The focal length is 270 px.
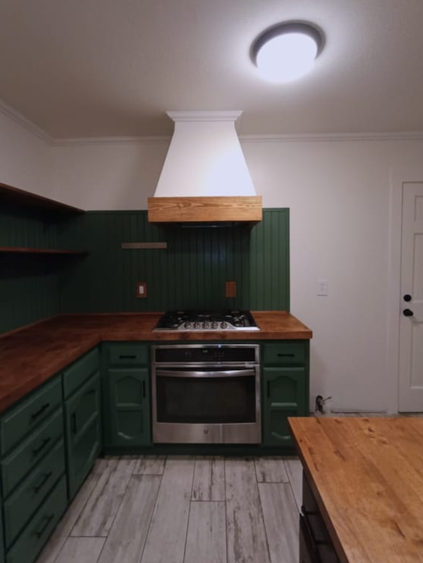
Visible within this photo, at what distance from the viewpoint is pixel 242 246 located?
2456 mm

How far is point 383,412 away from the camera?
252cm

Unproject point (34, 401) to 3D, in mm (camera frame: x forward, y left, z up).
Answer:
(1274, 799, -540)

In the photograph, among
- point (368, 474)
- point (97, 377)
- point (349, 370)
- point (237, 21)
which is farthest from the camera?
point (349, 370)

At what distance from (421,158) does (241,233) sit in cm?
169

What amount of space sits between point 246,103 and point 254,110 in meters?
0.11

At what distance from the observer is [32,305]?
86.8 inches

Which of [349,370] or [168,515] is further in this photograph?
[349,370]

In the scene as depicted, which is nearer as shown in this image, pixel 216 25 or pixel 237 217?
pixel 216 25

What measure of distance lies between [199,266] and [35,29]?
177 centimetres

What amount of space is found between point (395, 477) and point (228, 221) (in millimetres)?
1546

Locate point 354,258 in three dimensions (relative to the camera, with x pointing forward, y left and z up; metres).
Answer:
(2.44, -1.28, 0.21)

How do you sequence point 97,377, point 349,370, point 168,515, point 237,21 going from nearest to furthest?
point 237,21
point 168,515
point 97,377
point 349,370

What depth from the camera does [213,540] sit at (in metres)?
1.42

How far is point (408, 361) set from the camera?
248cm

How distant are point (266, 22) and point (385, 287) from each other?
7.14 feet

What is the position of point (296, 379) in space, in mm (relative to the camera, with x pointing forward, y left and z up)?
(1928, -590, -674)

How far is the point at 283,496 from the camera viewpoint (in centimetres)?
168

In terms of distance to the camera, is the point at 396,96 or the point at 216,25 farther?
the point at 396,96

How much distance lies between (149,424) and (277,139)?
2502 millimetres

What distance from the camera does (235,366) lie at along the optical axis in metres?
1.91

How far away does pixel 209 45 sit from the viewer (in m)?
1.34

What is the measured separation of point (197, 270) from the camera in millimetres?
2491
